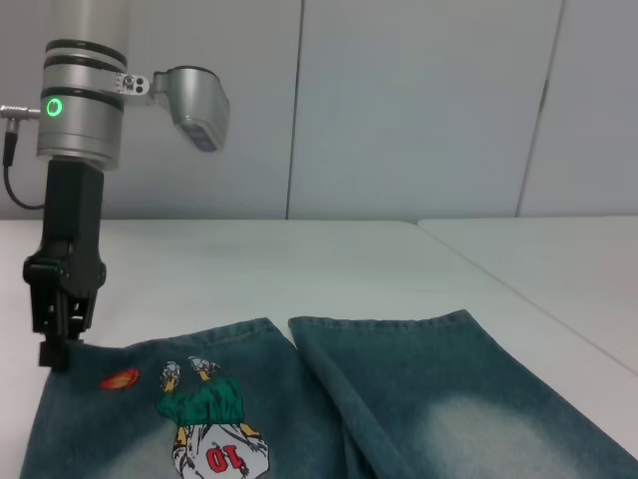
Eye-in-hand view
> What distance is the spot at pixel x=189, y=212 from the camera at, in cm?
84.0 cm
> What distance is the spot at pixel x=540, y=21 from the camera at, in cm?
88.2 cm
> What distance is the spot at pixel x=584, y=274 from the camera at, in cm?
77.0 cm
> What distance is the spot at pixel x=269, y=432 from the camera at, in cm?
41.3 cm
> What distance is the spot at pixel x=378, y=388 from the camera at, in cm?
46.8 cm
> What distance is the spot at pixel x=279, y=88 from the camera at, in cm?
80.8 cm
